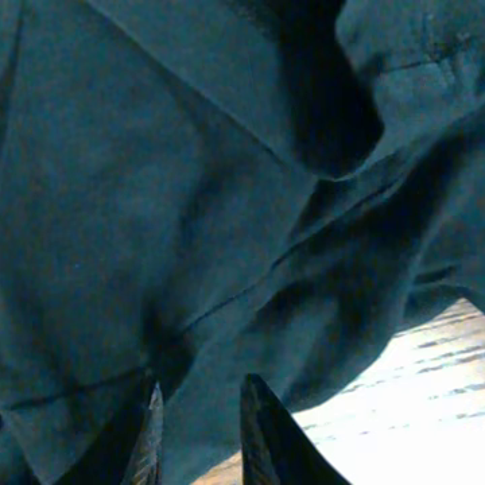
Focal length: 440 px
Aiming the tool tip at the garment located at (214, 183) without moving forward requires 0.003 m right and 0.033 m up.
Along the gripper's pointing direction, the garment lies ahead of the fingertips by 0.047 m.
